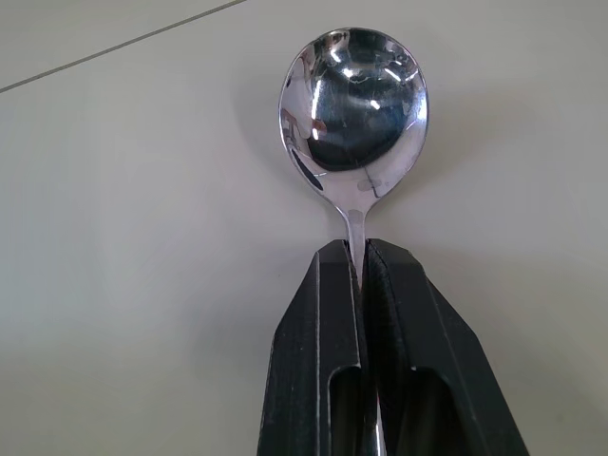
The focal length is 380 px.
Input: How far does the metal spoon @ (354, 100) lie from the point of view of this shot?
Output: 10.3 centimeters.
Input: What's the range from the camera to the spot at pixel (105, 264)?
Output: 11.2 centimeters.
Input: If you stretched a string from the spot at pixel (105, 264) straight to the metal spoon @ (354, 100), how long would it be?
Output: 8.7 centimeters.
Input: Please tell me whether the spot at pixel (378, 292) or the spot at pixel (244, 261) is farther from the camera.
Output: The spot at pixel (244, 261).
